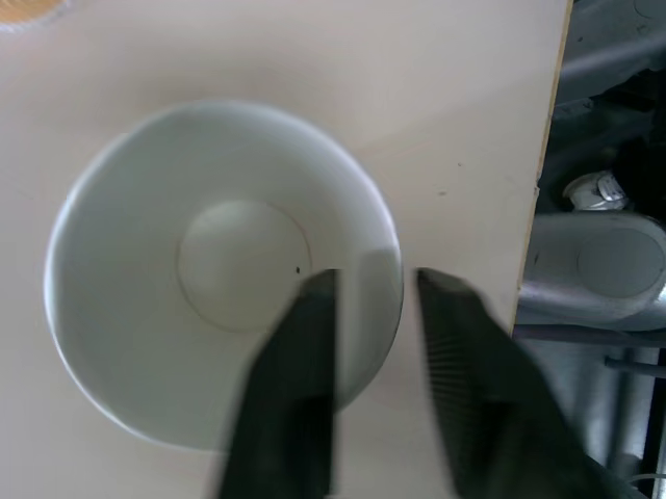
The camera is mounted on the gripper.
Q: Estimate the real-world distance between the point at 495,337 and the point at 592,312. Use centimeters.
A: 32.4cm
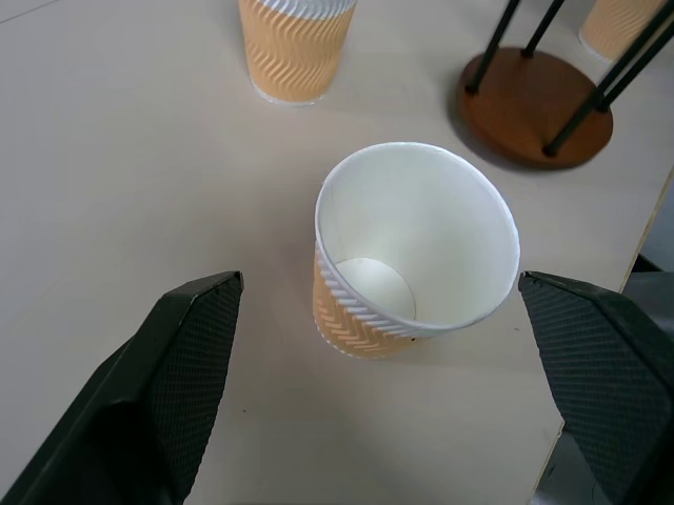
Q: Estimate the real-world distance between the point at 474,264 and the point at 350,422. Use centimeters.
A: 9.2cm
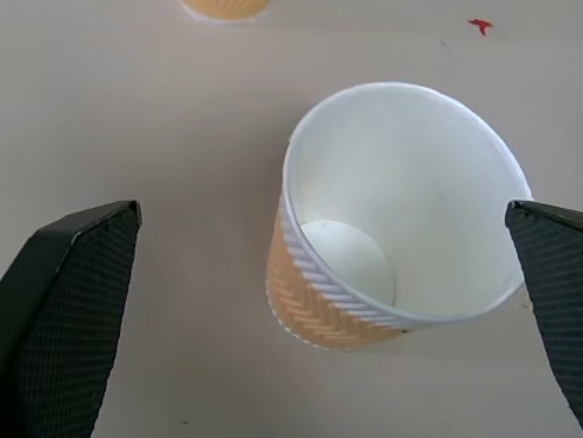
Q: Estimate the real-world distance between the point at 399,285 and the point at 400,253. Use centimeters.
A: 1.2cm
